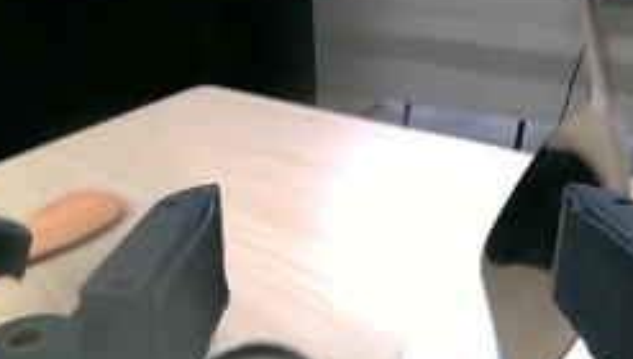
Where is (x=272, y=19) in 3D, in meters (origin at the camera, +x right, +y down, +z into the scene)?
(-0.109, -0.408, 1.430)

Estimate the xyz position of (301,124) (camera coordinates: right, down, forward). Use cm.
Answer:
(-1.5, -5.7, 58.4)

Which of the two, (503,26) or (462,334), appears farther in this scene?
(503,26)

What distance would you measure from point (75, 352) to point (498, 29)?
5.004ft

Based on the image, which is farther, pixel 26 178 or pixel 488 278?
pixel 26 178

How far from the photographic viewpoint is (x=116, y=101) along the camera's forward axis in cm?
155.7

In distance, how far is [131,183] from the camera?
0.504 metres

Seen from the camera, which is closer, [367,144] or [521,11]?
[367,144]

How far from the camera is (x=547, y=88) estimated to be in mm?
1421

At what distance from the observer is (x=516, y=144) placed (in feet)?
6.150

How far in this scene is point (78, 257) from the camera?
40.3cm

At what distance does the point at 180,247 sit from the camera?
84 millimetres

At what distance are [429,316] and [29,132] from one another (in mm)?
1345

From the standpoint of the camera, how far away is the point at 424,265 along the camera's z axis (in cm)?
34.8

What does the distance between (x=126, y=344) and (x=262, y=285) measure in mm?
282

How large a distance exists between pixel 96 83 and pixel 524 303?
1.488 m

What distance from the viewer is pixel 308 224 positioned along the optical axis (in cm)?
40.7

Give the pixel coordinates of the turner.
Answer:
(549, 252)
